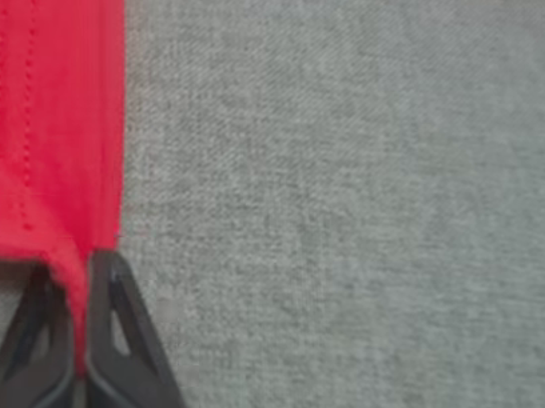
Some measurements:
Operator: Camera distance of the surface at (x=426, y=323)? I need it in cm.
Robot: 12 centimetres
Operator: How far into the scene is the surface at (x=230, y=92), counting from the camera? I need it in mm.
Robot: 123 millimetres
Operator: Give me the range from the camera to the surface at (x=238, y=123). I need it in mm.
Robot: 121 millimetres
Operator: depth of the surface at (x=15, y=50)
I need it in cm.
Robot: 11 centimetres
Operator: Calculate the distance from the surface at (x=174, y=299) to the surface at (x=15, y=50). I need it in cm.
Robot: 5 centimetres
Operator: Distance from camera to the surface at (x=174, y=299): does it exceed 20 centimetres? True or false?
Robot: false
